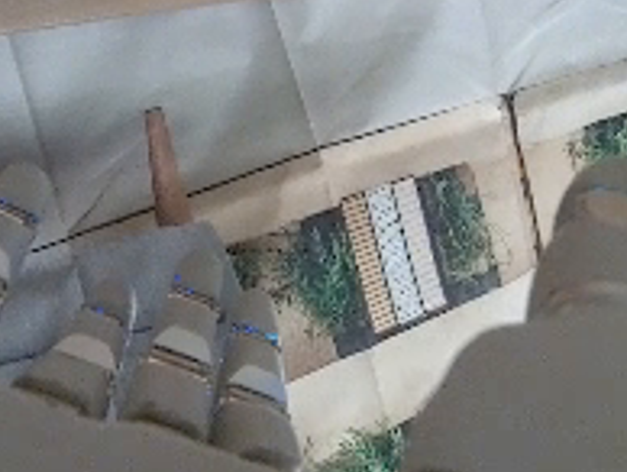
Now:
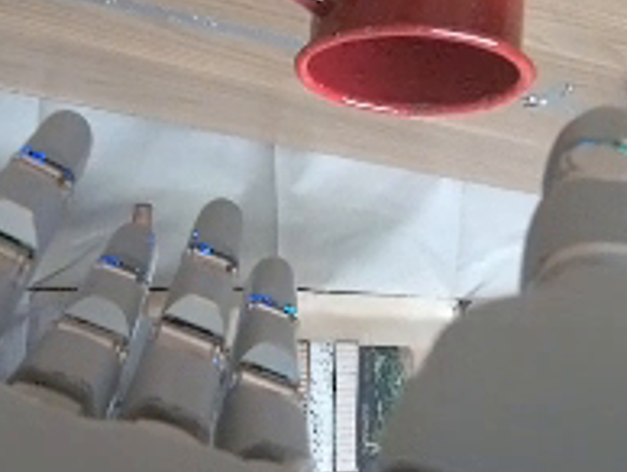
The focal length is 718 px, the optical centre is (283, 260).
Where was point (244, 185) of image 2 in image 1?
[250, 54]
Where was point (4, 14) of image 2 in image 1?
out of view
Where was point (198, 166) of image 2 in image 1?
[198, 49]
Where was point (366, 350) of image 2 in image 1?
[423, 181]
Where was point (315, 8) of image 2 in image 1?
out of view
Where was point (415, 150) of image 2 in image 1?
out of view
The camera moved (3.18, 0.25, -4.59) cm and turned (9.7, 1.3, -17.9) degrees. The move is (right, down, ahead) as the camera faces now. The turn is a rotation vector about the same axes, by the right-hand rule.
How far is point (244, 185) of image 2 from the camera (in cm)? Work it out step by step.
Match in image 1: (250, 54)
Lens distortion: small, but non-square pixels can throw off triangulation
Estimated depth ≈ 74.2 cm
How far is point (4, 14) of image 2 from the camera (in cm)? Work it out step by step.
Match in image 1: out of view, so can't triangulate
Estimated depth ≈ 48.4 cm
